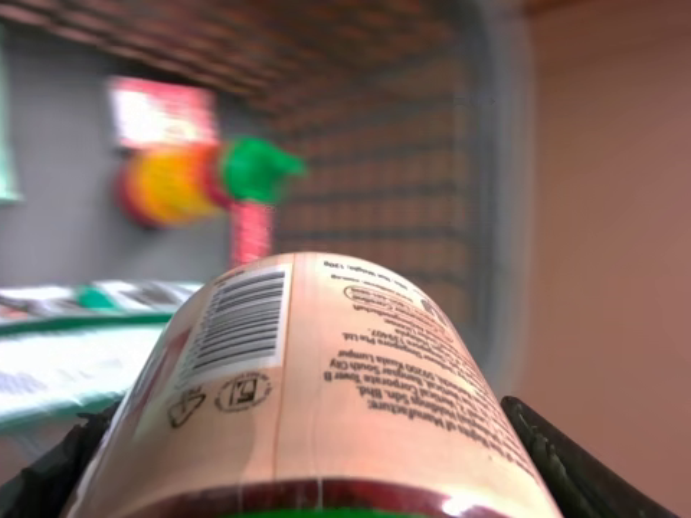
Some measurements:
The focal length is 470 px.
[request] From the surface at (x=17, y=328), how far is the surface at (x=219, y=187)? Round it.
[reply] roughly 14 centimetres
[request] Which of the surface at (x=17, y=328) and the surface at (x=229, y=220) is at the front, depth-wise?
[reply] the surface at (x=17, y=328)
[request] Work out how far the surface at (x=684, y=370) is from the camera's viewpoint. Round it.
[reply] roughly 48 centimetres
